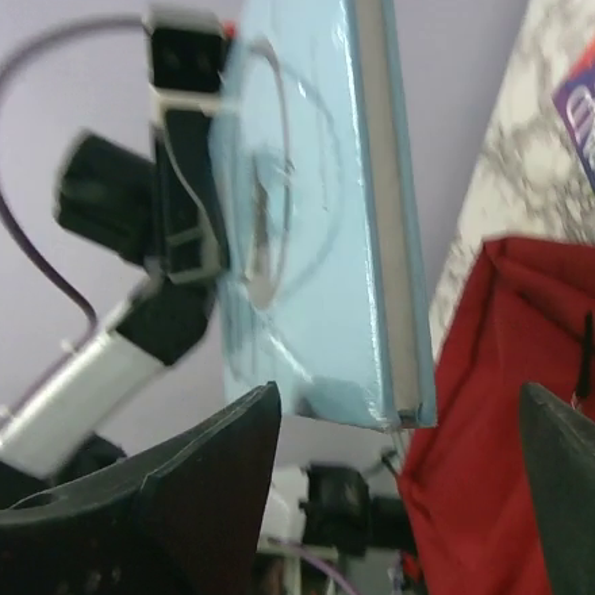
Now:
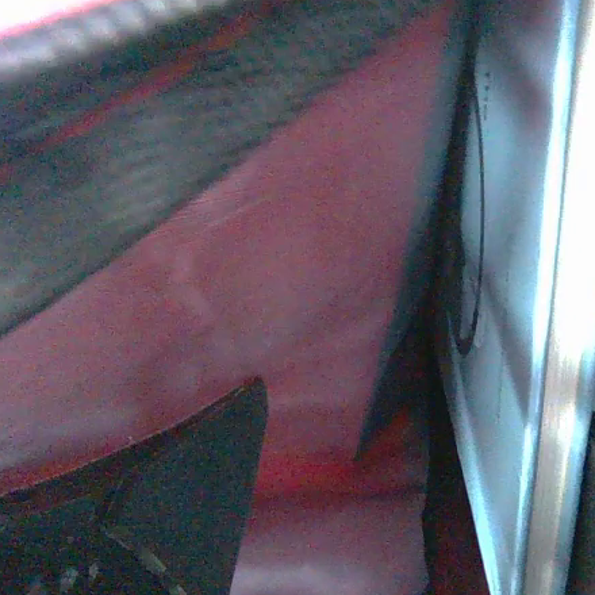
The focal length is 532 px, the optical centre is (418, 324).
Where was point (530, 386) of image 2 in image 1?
moved
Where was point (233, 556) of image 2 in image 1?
on the gripper
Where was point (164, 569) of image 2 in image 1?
on the gripper
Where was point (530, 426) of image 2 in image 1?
moved
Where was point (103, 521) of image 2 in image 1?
on the gripper
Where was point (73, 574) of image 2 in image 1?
on the gripper
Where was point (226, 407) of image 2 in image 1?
on the gripper
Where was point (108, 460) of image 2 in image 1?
on the gripper
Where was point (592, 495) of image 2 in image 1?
on the gripper
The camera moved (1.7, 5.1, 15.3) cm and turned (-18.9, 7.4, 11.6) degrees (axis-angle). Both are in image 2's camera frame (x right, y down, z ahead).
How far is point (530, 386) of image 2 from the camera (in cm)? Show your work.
Match in image 1: it moved, so can't triangulate
Depth: about 8.6 cm
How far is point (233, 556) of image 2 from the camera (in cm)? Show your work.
Match in image 1: it moves with the camera, so can't triangulate
Depth: about 12.1 cm
